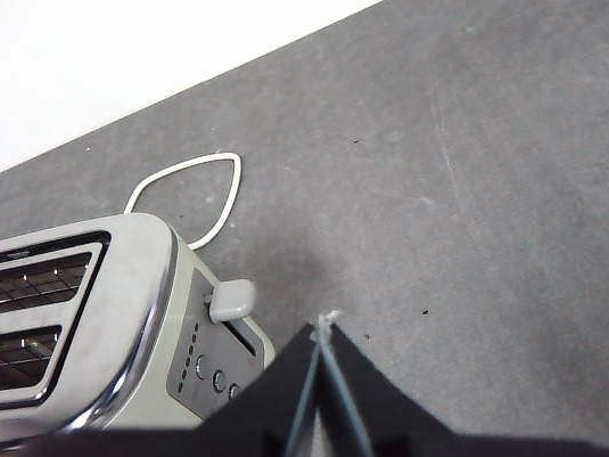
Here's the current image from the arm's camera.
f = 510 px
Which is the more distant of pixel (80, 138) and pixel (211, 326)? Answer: Pixel (80, 138)
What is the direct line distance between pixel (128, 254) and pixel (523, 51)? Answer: Approximately 48.6 cm
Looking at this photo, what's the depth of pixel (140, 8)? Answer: Approximately 71.6 cm
